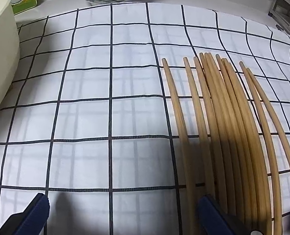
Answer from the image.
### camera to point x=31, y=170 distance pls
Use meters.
~0.119 meters

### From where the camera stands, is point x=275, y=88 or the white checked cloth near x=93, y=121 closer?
the white checked cloth near x=93, y=121

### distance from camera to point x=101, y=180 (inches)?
~4.8 inches

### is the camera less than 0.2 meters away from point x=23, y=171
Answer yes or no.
yes

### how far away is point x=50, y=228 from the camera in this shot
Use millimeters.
~98 millimeters

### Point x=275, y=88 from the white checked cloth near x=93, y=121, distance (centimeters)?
~21.1 centimeters

